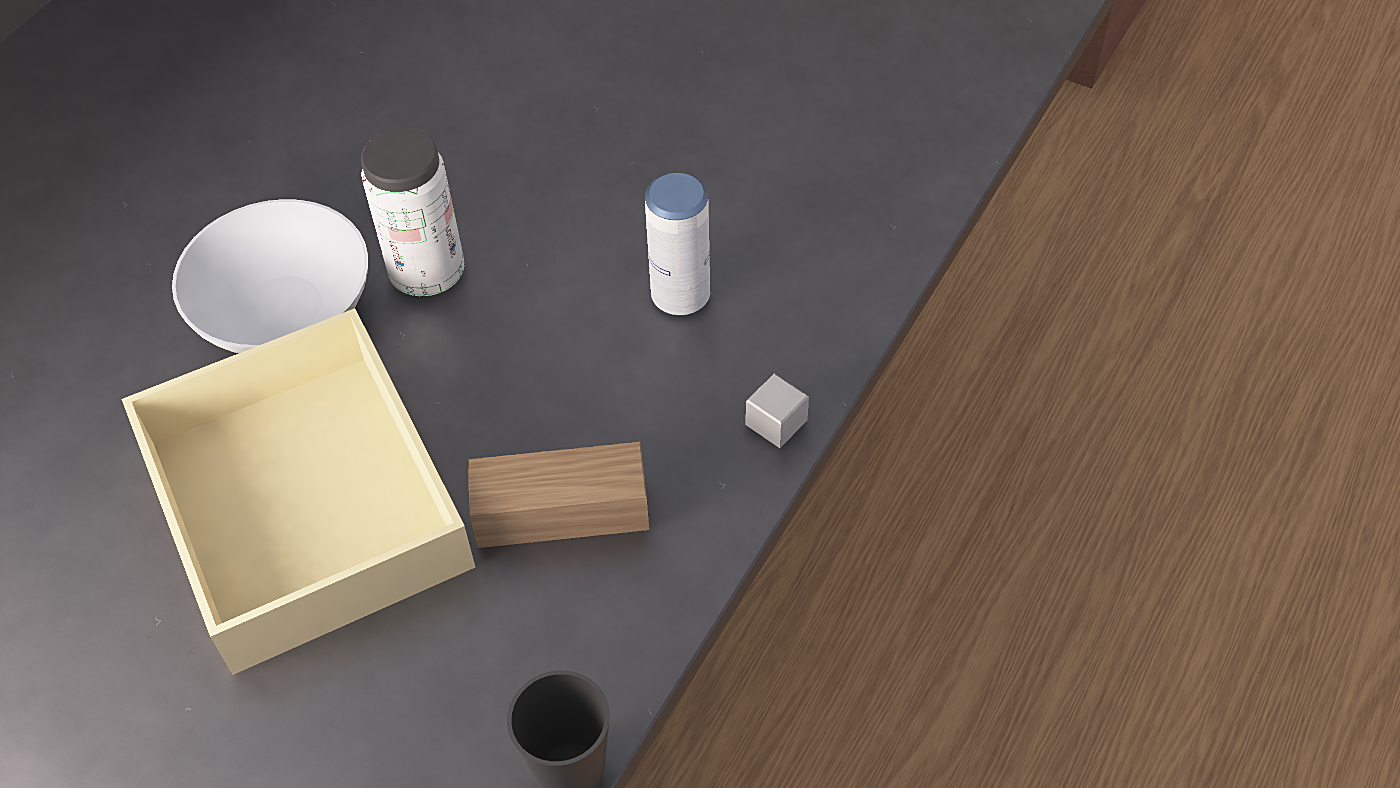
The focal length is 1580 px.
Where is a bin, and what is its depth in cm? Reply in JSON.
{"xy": [296, 489], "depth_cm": 130.4}
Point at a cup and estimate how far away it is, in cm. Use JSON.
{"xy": [561, 729], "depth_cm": 115.2}
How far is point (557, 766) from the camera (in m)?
1.06
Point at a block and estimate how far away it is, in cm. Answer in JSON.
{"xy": [557, 494], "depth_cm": 123.9}
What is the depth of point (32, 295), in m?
1.44
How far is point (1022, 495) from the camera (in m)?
2.00
